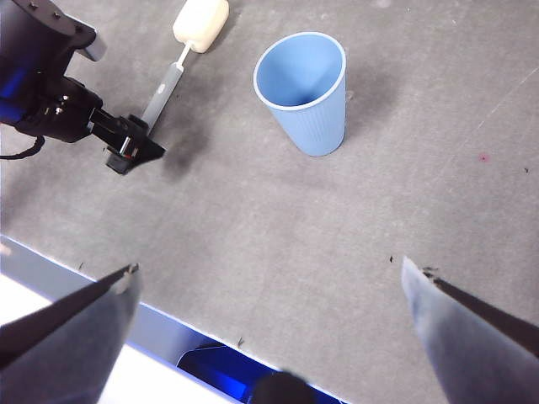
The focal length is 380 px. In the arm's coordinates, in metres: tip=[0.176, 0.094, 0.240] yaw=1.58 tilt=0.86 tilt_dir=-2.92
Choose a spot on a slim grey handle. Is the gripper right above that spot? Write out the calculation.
Slim grey handle: pixel (169, 82)
Going straight down, the gripper lands at: (337, 345)
Error right in the image ≈ -0.195 m
Error up in the image ≈ 0.326 m
Image right, in the arm's axes = (cos(yaw), sin(yaw)) = (cos(1.58), sin(1.58)) = (-0.009, 1.000)
Image up, in the arm's axes = (-sin(yaw), cos(yaw)) = (-1.000, -0.009)
Move = error right × image right + error up × image up = -0.195 × (-0.009, 1.000) + 0.326 × (-1.000, -0.009) = (-0.324, -0.198) m
Goal = tip + move = (0.176, 0.094) + (-0.324, -0.198) = (-0.148, -0.104) m
Distance to move = √((-0.324)² + (-0.198)²) = 0.380 m
Lined up (within 0.02 m)? 0.380 ≥ 0.02, so no
